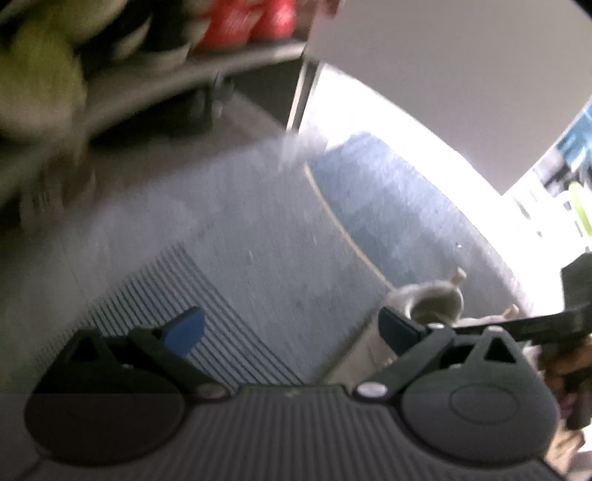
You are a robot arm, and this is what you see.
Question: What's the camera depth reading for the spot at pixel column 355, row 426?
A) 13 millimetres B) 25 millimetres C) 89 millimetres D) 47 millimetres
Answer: D

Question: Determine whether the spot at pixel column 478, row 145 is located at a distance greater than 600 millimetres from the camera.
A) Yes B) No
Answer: B

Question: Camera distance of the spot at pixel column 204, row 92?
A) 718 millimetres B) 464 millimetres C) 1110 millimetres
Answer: B

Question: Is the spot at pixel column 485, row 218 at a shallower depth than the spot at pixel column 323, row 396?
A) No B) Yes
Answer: A

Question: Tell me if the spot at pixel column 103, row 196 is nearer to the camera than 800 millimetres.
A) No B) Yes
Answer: B

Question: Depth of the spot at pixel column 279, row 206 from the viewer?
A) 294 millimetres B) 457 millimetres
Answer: B

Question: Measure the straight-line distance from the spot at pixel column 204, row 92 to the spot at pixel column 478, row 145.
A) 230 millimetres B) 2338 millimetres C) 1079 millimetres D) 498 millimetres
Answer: D

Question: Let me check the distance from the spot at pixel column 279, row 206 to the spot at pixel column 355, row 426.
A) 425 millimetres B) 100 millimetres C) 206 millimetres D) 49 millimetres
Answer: A

